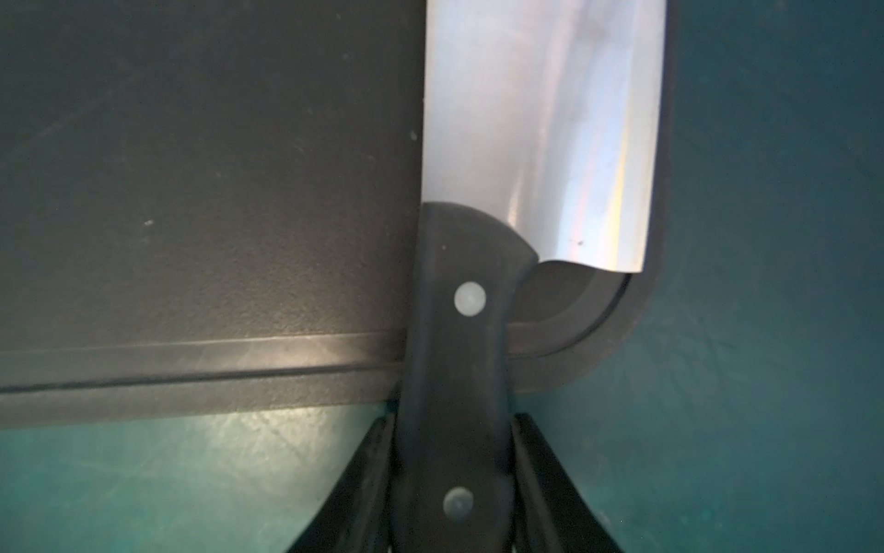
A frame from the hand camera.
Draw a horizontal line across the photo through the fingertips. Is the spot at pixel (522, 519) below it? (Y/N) Y
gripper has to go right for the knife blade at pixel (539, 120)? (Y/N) Y
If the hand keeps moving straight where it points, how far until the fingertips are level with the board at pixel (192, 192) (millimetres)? 23 mm
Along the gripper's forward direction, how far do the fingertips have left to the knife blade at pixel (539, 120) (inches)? 1.2 in
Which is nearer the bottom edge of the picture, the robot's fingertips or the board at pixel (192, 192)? the robot's fingertips
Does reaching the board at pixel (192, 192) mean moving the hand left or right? left
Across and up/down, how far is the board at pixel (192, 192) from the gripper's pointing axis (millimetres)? 70 mm left; 67 mm up
